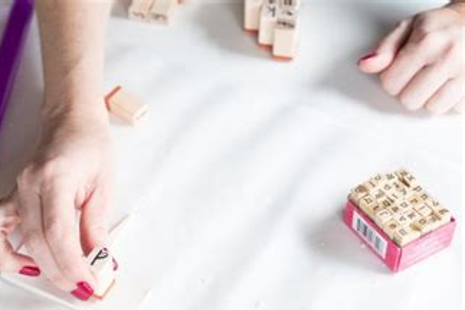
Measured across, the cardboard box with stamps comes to 7.0 cm.
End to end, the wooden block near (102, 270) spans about 4.1 cm.
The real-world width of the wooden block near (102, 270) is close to 2.2 cm.
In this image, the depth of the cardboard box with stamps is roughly 110.4 cm.
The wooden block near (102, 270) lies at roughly 109.1 cm from the camera.
